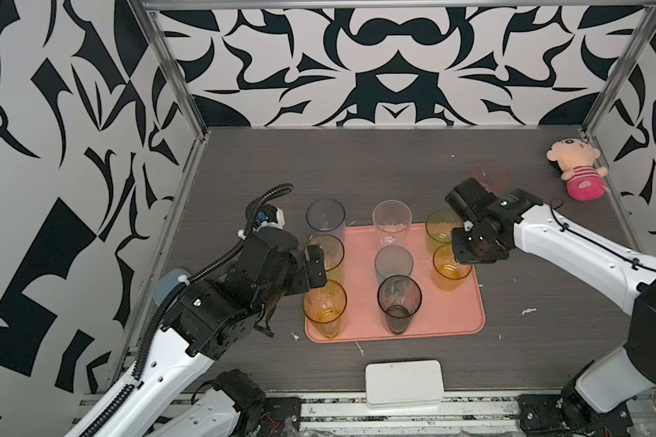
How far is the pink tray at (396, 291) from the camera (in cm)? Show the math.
True size ~ 20.9 cm
Edge pixels: (396, 240), (396, 342)
Apparent size = 342 - 240 = 102 px
Focal length ~ 410 px
Depth = focal length * true size / apparent size = 410 * 20.9 / 102 = 84.0 cm
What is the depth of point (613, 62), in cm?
111.8
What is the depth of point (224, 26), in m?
1.031
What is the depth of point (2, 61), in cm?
61.5
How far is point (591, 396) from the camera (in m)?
0.632
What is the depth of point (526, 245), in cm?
59.1
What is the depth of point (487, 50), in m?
1.095
